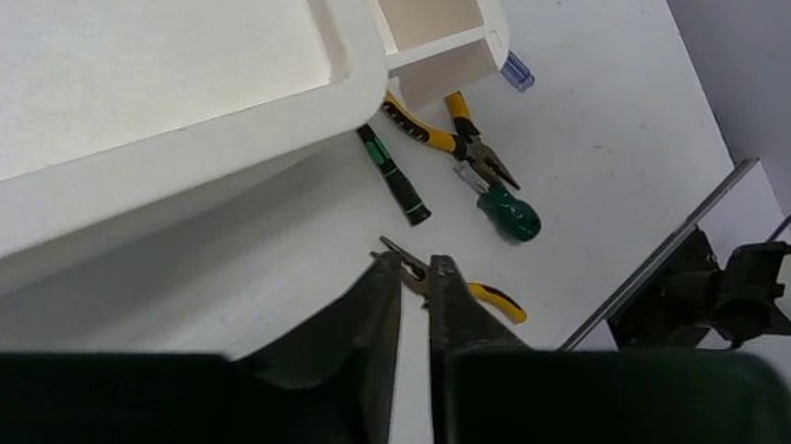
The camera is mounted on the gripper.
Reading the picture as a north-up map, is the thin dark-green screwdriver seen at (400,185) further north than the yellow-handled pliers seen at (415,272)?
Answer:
yes
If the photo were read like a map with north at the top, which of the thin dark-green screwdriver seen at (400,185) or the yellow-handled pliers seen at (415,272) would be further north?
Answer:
the thin dark-green screwdriver
